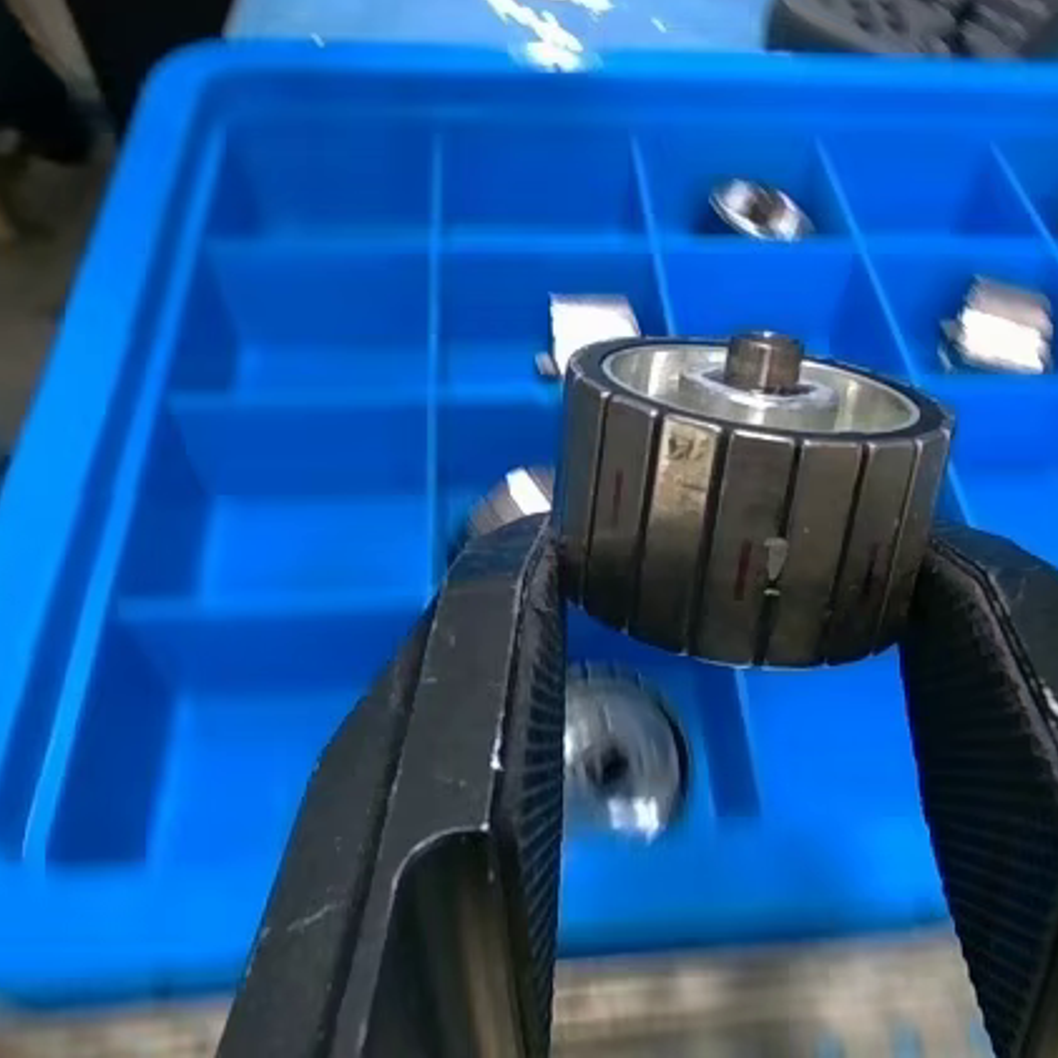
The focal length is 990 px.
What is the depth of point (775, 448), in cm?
8.0
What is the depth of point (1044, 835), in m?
0.063
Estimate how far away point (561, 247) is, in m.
0.226
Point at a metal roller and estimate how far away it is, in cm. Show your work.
Pixel: (752, 501)
Edge pixels: (557, 478), (932, 521)
Apparent size = √((932 − 557)² + (521 − 478)²) = 377 px
Physical size ≈ 3.4 cm
Depth = focal length × physical size ÷ apparent size = 990 × 3.4 ÷ 377 = 8.9 cm
